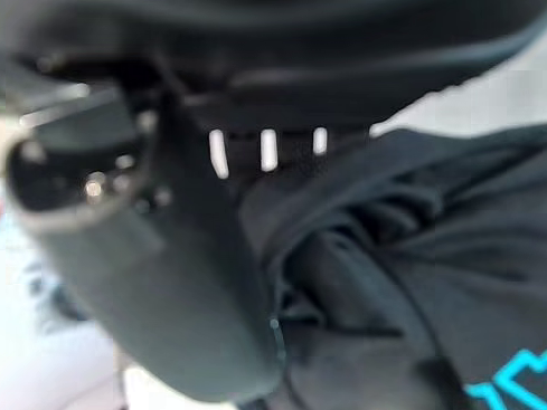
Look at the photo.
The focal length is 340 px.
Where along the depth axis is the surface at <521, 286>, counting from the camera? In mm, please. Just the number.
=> 116
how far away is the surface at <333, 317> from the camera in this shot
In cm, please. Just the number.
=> 10.6
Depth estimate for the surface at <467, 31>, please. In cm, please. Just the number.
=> 5.9
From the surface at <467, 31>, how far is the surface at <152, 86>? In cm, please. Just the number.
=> 5.7
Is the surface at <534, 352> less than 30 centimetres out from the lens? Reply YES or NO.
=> YES.
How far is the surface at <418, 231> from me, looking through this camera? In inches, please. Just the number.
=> 4.3
